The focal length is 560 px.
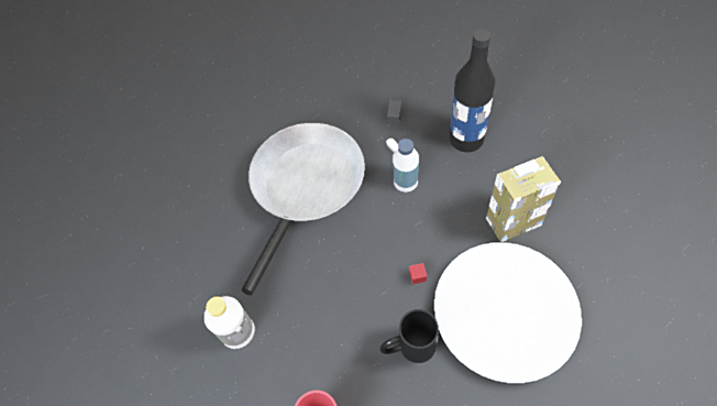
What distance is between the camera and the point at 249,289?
3.264ft

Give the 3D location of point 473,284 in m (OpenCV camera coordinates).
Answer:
(0.215, 0.152, 1.040)

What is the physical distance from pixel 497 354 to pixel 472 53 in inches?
20.93

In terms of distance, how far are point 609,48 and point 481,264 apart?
2.175ft

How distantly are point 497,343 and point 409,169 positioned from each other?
358mm

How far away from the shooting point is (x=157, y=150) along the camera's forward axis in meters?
1.259

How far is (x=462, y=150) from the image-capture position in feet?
3.902

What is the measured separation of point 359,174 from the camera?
1150mm

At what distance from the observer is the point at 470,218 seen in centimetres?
111.4

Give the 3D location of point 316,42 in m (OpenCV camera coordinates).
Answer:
(-0.107, -0.405, 1.392)

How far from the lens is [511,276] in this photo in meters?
1.042

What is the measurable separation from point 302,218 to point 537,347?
1.648 ft

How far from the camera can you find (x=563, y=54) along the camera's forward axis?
131.1 centimetres

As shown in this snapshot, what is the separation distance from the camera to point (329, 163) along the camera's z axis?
1.201 m

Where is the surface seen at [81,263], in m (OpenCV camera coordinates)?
(-0.552, 0.120, 1.131)

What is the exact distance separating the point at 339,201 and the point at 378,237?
0.376 feet

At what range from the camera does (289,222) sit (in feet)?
3.605
